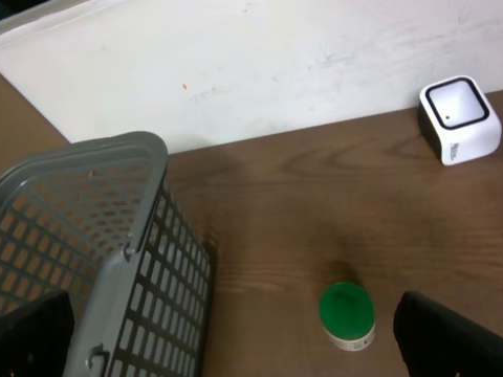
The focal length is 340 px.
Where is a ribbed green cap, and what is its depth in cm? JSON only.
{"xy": [346, 304], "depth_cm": 41.4}
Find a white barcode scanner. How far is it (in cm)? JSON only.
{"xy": [457, 119], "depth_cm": 53.2}
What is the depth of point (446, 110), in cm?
54.1
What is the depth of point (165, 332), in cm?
39.0
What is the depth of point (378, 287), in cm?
49.1
